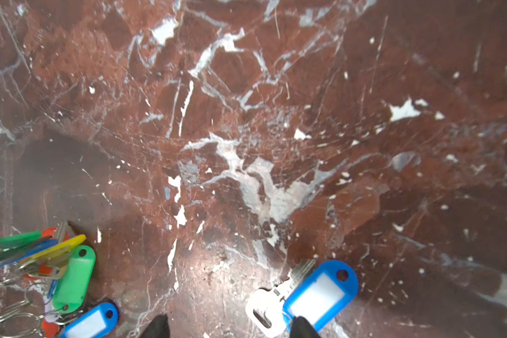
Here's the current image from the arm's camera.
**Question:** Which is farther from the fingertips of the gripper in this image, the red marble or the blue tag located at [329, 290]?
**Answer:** red marble

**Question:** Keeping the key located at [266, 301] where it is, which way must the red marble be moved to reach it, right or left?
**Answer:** right

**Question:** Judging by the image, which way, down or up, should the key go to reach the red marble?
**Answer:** up

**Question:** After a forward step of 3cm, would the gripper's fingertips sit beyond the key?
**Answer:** No

